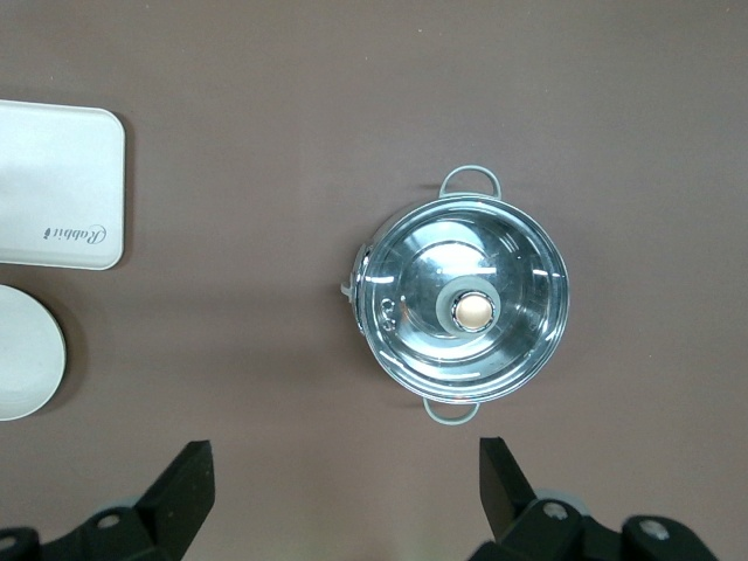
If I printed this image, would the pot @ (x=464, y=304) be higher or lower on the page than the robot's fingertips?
Higher.
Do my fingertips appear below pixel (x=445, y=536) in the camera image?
No.
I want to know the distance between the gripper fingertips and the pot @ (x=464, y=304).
32.2 centimeters.
